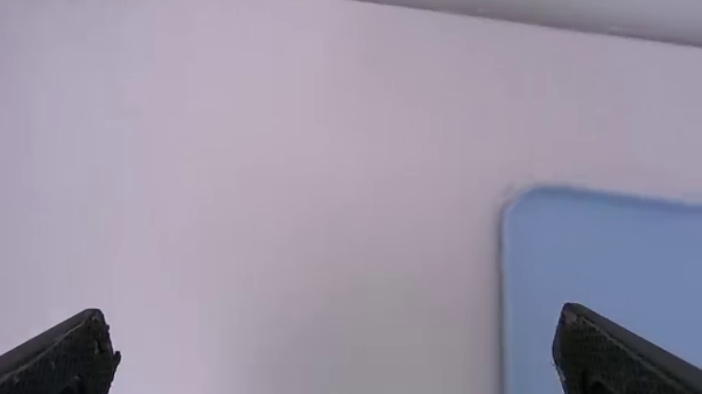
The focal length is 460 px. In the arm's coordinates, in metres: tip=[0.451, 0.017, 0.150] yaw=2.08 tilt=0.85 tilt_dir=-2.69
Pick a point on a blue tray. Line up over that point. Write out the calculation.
Blue tray: at (620, 255)
Where the gripper would land: (312, 347)
Gap right in the picture ≈ 0.199 m
Gap up in the picture ≈ 0.054 m
Picture right, in the arm's axes = (cos(yaw), sin(yaw)) = (cos(2.08), sin(2.08)) = (-0.487, 0.873)
Picture up, in the arm's axes = (-sin(yaw), cos(yaw)) = (-0.873, -0.487)
Move = gap right × picture right + gap up × picture up = 0.199 × (-0.487, 0.873) + 0.054 × (-0.873, -0.487) = (-0.144, 0.147) m
Goal = tip + move = (0.451, 0.017) + (-0.144, 0.147) = (0.307, 0.164) m
Distance to move = √((-0.144)² + 0.147²) = 0.206 m
Lined up to begin with (within 0.02 m)? 0.206 ≥ 0.02, so no
